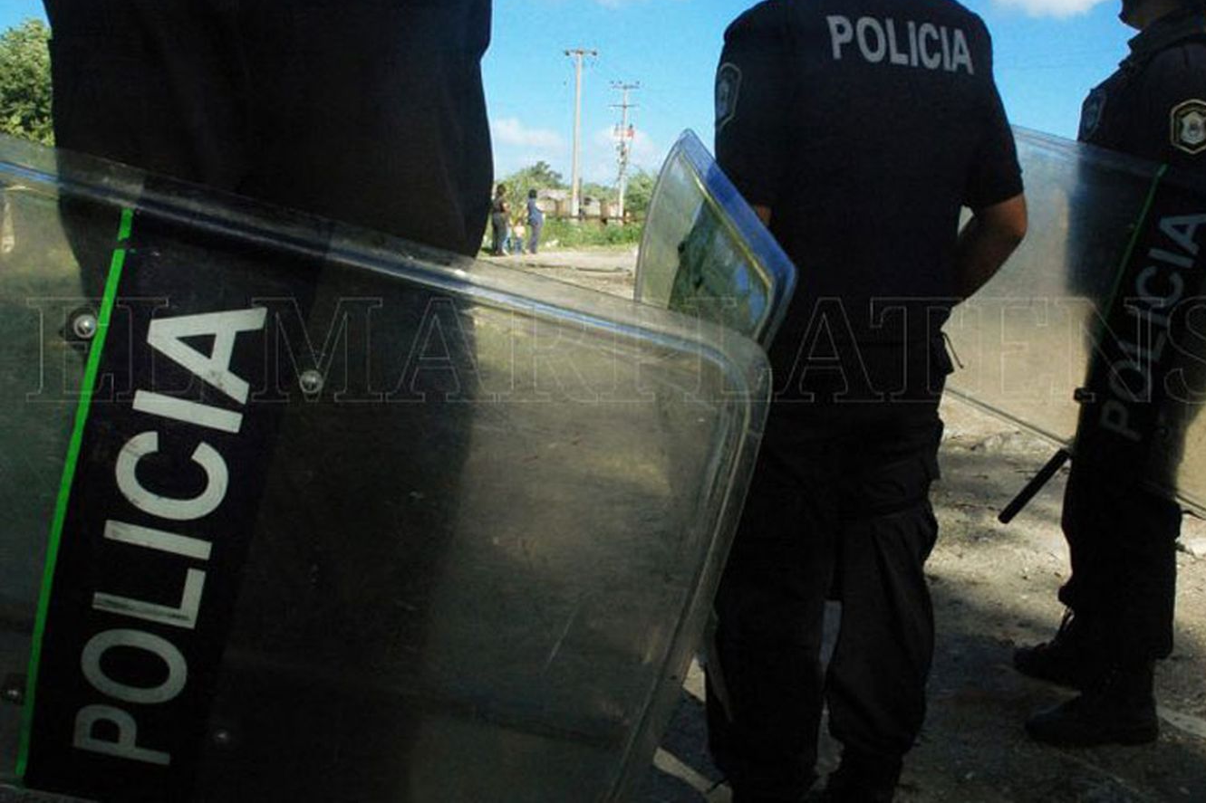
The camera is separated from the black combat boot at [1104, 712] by 10.4ft.
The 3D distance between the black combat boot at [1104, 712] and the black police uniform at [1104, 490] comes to 1.6ft.
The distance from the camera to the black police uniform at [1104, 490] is 10.6ft.
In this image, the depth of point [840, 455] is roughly 9.0ft.
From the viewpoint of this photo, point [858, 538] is 9.1ft away.
